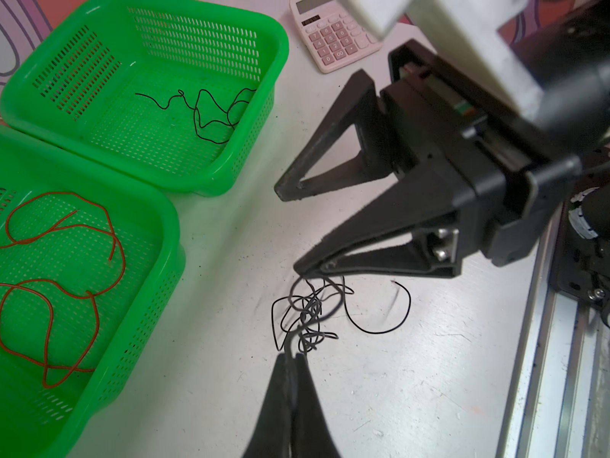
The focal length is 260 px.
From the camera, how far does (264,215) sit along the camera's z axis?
35.6 cm

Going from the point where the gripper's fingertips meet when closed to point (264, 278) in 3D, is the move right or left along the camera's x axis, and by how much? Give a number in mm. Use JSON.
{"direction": "left", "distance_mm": 47}

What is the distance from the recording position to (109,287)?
12.66 inches

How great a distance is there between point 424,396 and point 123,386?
33.5 centimetres

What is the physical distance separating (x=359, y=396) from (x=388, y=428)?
3.7 centimetres

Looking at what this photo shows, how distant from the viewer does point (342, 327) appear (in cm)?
30.6

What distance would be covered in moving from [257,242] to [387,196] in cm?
26.0

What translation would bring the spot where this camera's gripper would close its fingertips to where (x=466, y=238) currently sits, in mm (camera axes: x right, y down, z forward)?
(71, -46, 11)

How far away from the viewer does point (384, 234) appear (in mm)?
106

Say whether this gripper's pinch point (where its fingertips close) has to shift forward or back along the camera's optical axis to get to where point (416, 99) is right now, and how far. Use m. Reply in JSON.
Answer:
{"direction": "forward", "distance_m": 0.019}

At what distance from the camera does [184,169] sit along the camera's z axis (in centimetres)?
38.0

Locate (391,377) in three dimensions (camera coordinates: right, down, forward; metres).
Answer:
(0.093, 0.151, 0.288)

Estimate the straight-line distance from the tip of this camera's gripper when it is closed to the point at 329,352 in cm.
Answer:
22.2

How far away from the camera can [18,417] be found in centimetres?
23.8

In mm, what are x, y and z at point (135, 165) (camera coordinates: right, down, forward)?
(-191, -66, 274)

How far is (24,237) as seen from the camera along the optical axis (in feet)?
1.162

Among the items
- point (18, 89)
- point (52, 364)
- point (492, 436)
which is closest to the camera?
point (492, 436)

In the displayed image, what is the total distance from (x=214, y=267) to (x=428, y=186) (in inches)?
11.73

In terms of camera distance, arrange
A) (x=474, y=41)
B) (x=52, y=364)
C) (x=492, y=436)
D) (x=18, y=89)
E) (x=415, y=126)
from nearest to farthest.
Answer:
1. (x=474, y=41)
2. (x=415, y=126)
3. (x=492, y=436)
4. (x=52, y=364)
5. (x=18, y=89)

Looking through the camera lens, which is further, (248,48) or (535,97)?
(248,48)

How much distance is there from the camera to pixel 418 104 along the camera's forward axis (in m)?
0.112

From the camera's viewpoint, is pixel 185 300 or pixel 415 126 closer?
pixel 415 126

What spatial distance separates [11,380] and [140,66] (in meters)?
0.481

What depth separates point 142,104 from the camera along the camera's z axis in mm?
425

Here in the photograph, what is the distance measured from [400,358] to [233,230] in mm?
252

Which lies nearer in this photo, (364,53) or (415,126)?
(415,126)

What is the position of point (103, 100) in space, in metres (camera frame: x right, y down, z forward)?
(-0.359, -0.212, 0.426)
